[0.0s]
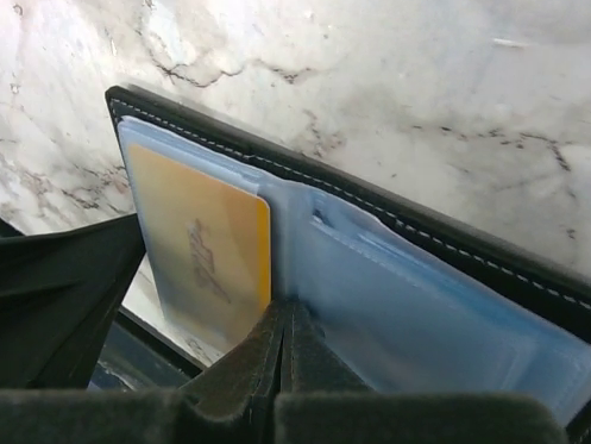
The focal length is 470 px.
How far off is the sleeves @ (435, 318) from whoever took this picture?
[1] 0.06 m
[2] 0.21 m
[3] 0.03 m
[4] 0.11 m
4
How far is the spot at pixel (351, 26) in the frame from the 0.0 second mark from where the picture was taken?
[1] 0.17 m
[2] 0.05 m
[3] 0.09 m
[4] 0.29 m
3
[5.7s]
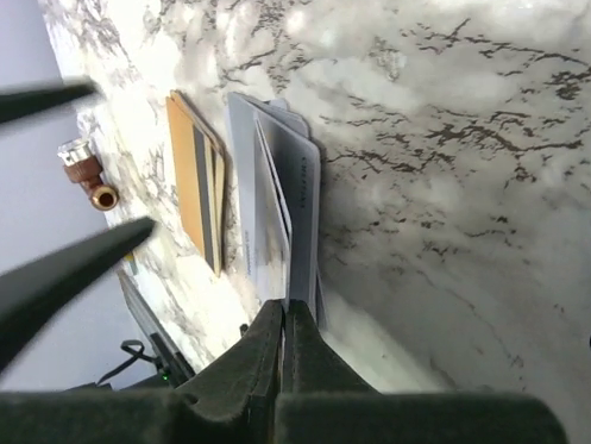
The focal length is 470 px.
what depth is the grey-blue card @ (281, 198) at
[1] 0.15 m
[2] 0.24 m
1
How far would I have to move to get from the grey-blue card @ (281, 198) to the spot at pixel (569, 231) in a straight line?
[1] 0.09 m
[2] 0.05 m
1
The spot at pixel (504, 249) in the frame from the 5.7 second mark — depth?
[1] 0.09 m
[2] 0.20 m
1
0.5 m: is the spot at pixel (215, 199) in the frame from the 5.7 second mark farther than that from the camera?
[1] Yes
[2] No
2
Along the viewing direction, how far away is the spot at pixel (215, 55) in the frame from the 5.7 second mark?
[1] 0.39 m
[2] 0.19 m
2
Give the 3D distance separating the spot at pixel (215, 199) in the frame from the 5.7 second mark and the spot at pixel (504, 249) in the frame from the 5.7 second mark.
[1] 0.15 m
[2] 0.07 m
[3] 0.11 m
1
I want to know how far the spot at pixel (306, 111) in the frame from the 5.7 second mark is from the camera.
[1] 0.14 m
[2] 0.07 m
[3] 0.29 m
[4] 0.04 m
1
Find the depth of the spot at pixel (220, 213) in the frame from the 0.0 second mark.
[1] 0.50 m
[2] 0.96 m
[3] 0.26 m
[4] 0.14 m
4
